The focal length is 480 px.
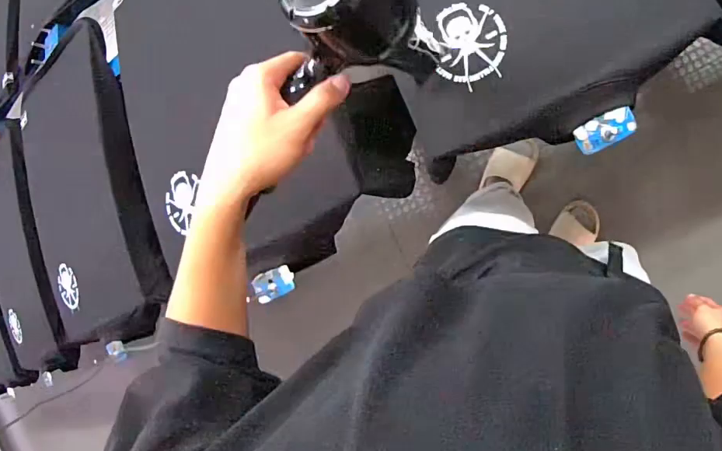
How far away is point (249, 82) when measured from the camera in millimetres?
330

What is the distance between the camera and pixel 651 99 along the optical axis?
3.777 ft

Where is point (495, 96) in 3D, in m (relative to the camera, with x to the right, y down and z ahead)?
(0.158, -0.152, 0.535)

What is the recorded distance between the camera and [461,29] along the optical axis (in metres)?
0.54

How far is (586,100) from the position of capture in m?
0.50

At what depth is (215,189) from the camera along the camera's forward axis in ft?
1.07

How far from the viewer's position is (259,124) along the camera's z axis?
0.32m

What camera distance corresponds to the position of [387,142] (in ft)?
2.17

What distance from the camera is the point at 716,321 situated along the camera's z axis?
0.53 metres

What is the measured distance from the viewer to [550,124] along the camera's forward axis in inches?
20.58
